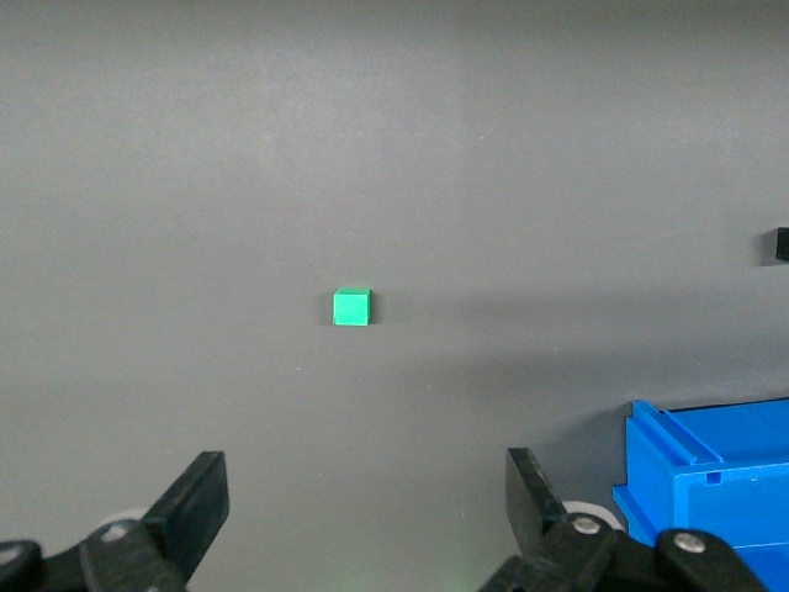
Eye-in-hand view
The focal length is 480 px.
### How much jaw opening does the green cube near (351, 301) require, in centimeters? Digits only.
4.1

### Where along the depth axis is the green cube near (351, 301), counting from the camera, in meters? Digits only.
0.543

